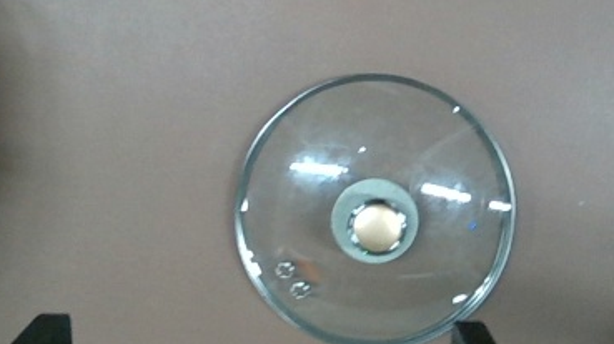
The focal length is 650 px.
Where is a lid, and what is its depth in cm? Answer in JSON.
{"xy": [376, 200], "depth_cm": 50.7}
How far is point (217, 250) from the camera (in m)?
0.56
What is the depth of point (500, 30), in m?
0.56
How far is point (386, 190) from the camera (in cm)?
51.7
